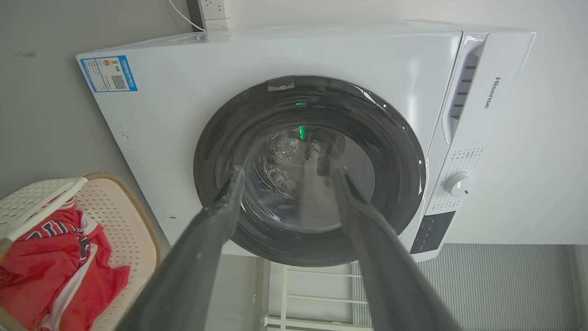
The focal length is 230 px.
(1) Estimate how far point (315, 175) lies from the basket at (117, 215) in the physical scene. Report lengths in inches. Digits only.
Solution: 17.5
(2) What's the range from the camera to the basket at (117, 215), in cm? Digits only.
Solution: 46.8
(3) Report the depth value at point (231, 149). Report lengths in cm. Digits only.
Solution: 46.9
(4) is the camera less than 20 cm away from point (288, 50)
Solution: No
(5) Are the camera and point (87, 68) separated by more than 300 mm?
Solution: Yes
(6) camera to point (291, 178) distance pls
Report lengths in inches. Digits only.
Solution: 22.5
